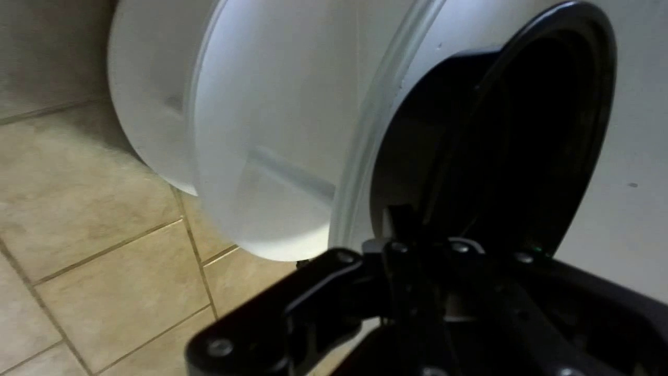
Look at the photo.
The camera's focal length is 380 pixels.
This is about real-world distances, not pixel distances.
The distance separating pixel (289, 115) and pixel (316, 132) is roughly seven centimetres.
Of the two, pixel (112, 166) and pixel (316, 132), the farther is pixel (112, 166).
The straight-line distance between pixel (182, 162) and pixel (578, 149) is sixty-six centimetres.
The range from the camera to pixel (335, 33) is fifty-five centimetres.
Pixel (289, 115) has a depth from the camera of fifty-five centimetres.
Of the two, pixel (578, 149) and pixel (182, 162), the one nearest the camera is pixel (578, 149).
Pixel (77, 183) appears at a camera distance of sixty-nine centimetres.
